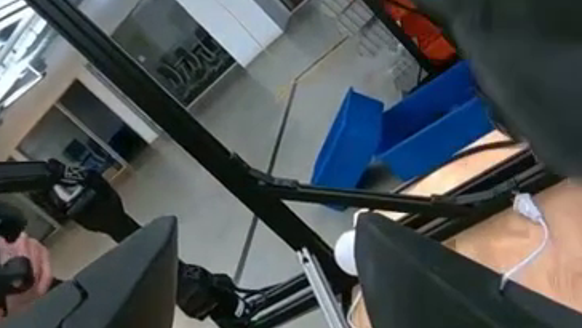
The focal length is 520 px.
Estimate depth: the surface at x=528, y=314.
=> 0.069 meters
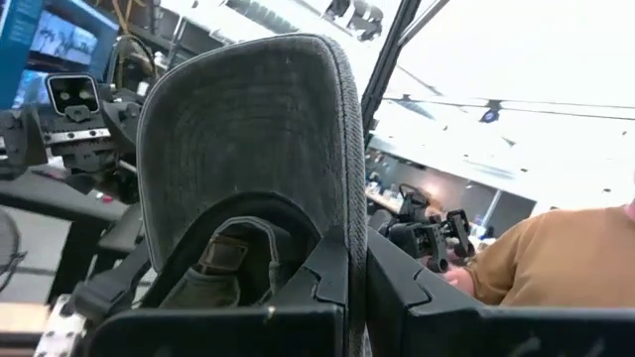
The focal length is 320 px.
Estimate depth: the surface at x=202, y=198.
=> 0.181 meters
